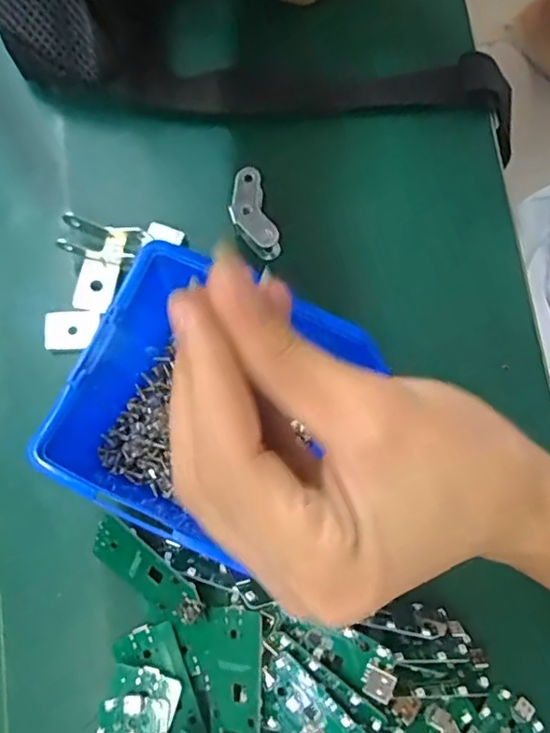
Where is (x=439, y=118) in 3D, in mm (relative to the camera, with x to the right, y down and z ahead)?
(97, -140, 340)

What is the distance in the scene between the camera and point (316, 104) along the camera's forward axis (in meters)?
0.35

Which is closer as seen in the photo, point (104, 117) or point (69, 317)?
point (69, 317)

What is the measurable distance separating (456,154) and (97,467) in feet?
0.87

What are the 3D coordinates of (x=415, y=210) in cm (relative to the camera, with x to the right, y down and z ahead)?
(8.3, -8.7, 33.4)

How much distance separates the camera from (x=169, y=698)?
23.6 centimetres

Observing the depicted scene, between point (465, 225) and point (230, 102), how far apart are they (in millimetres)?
153

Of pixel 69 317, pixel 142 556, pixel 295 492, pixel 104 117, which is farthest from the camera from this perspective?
pixel 104 117

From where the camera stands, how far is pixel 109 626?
254 millimetres

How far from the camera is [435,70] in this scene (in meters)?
0.35

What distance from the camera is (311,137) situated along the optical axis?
34.3 cm

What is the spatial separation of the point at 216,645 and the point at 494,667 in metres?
0.13

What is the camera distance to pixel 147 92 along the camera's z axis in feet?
1.10

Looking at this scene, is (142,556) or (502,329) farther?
(502,329)

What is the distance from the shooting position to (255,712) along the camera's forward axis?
217mm

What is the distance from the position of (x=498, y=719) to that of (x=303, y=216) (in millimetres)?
290

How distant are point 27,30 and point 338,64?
167mm

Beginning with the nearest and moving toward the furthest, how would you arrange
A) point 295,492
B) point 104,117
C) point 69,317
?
1. point 295,492
2. point 69,317
3. point 104,117

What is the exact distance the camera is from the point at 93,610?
259 millimetres

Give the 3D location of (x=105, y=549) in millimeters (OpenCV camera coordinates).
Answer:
(-81, 90, 258)

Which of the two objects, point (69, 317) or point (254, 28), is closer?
point (69, 317)

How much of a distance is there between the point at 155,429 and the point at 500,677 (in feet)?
0.68

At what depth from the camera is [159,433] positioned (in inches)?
10.58
